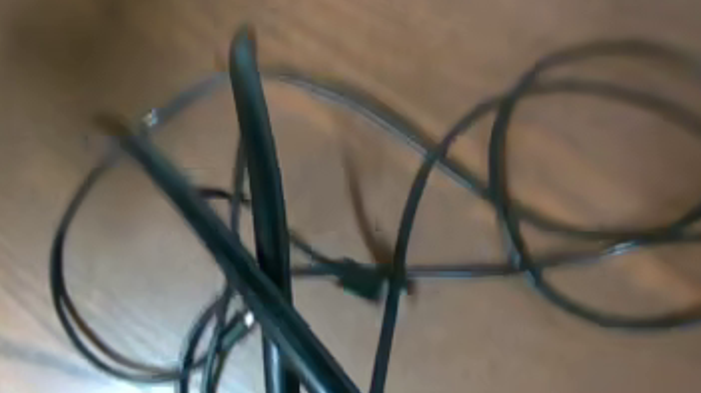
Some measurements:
**I'm checking: point (312, 298) further than 68cm from the camera?**
no

**how far away is point (482, 318) from the camera in this shot**
33.6cm

**How far apart are point (418, 32) and point (312, 298) in real space, point to point?**
15.6cm

